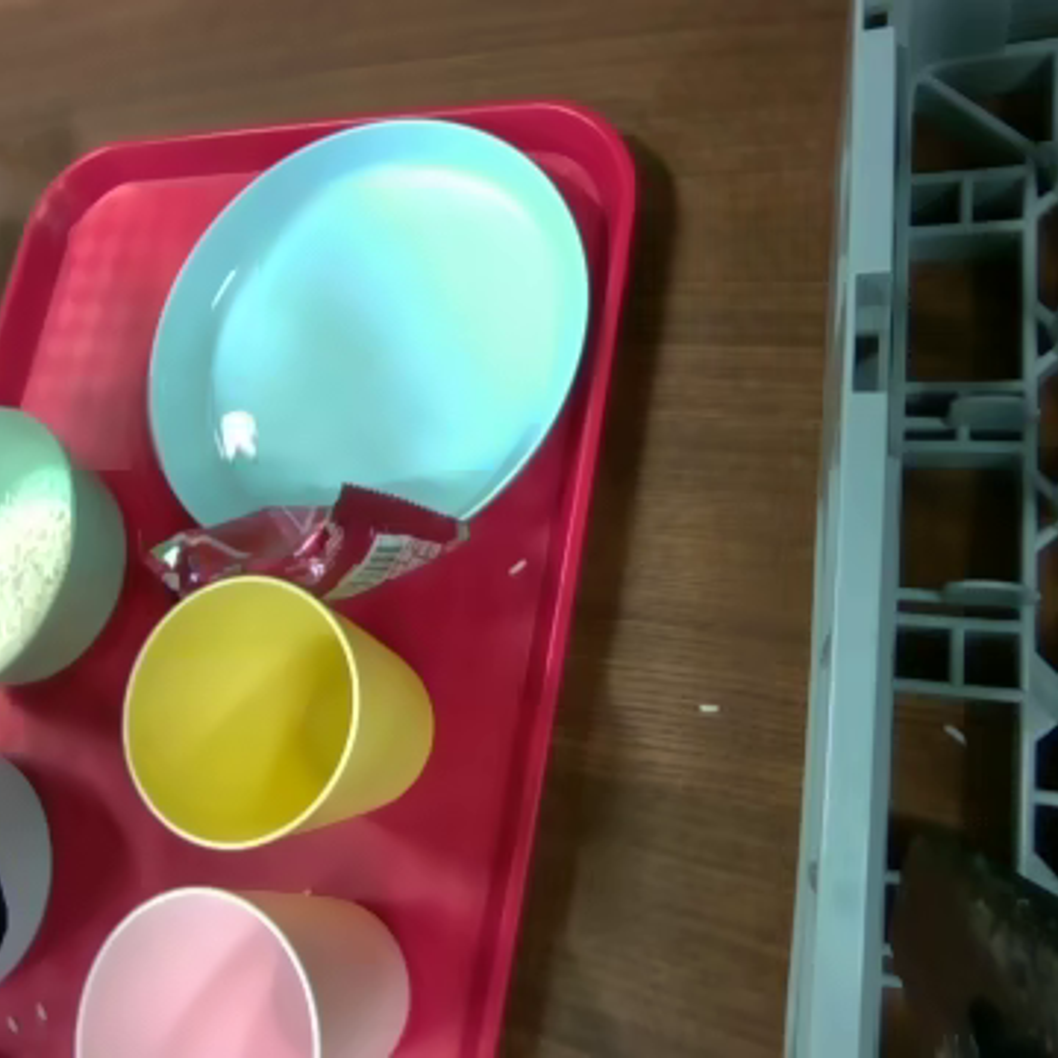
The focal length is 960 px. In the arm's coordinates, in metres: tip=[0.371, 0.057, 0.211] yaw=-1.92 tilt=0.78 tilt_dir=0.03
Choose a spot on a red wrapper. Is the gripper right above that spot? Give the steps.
Red wrapper: pixel (307, 545)
Spot straight below the gripper: (688, 832)
Gap right in the picture ~ -0.102 m
Gap up in the picture ~ 0.085 m
Picture right, in the arm's axes = (cos(yaw), sin(yaw)) = (cos(-1.92), sin(-1.92)) = (-0.342, -0.940)
Picture up, in the arm's axes = (-sin(yaw), cos(yaw)) = (0.940, -0.342)
Move = gap right * picture right + gap up * picture up = -0.102 * (-0.342, -0.940) + 0.085 * (0.940, -0.342) = (0.115, 0.067) m
New position = tip + move = (0.371, 0.057) + (0.115, 0.067) = (0.486, 0.124) m
Distance to move = sqrt(0.115**2 + 0.067**2) = 0.133 m
Lined up (within 0.02 m)? 0.133 >= 0.02, so no
